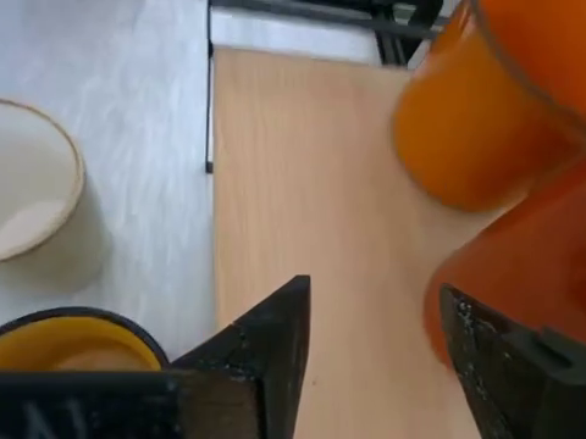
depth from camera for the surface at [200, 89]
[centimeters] Approximately 39.4cm.
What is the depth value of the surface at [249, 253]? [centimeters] Approximately 18.8cm.
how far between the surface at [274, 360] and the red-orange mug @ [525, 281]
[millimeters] Approximately 100mm.
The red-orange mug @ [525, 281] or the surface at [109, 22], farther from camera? The surface at [109, 22].
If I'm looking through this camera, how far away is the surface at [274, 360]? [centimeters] Approximately 6.9cm.
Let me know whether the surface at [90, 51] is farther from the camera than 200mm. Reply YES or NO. YES.
